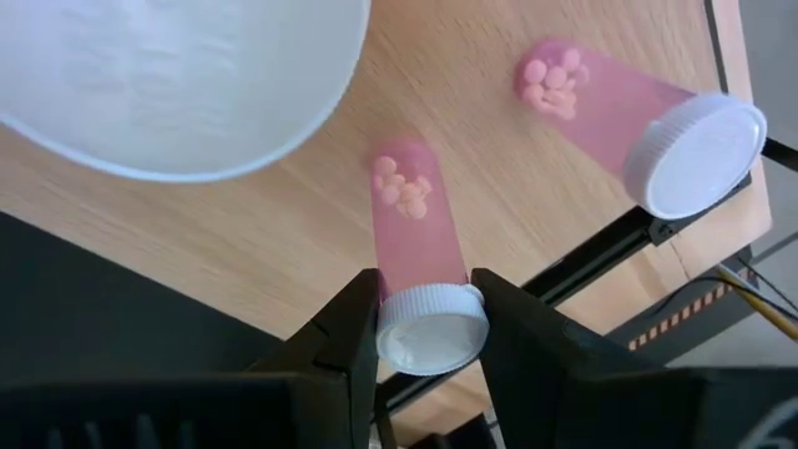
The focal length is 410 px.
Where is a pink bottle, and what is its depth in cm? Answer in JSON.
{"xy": [671, 139], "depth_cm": 7.7}
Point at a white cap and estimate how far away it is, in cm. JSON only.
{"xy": [691, 160], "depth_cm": 8.0}
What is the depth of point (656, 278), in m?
0.302
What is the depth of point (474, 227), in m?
0.162
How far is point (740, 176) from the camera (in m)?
0.086
